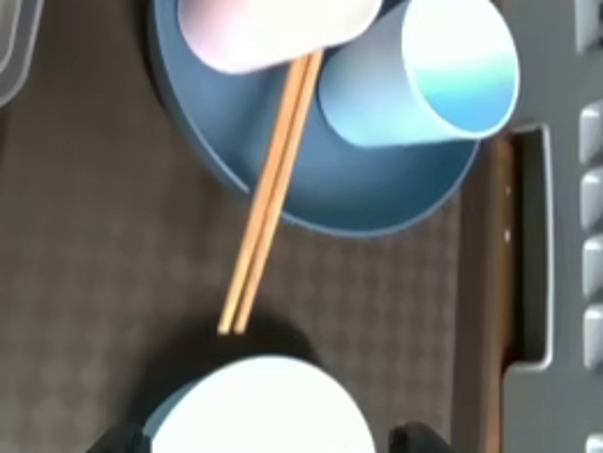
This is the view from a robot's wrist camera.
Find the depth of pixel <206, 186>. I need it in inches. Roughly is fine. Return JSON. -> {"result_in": 15}
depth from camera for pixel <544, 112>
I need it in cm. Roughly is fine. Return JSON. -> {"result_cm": 48}
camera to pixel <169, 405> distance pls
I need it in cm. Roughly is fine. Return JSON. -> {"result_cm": 32}
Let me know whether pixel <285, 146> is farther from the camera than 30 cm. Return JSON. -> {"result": true}
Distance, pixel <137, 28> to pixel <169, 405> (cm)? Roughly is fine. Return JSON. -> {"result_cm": 18}
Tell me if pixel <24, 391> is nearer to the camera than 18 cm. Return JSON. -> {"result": false}
